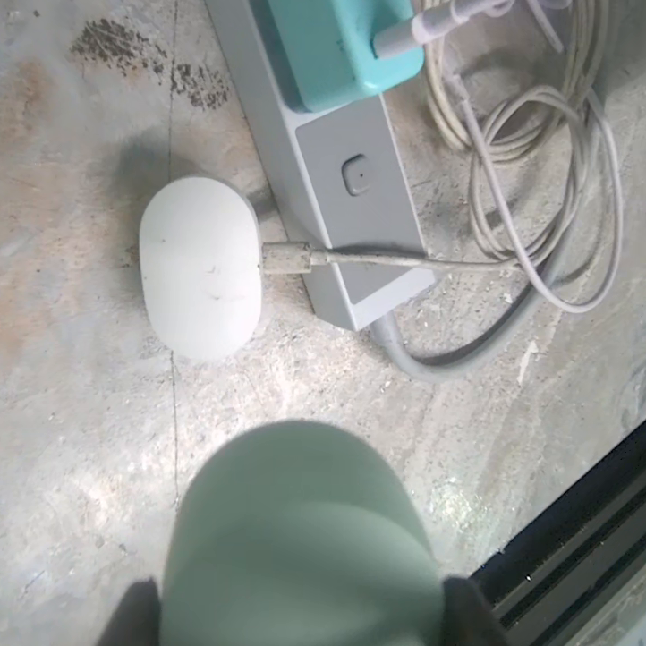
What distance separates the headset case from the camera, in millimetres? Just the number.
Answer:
199
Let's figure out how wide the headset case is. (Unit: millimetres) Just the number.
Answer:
41
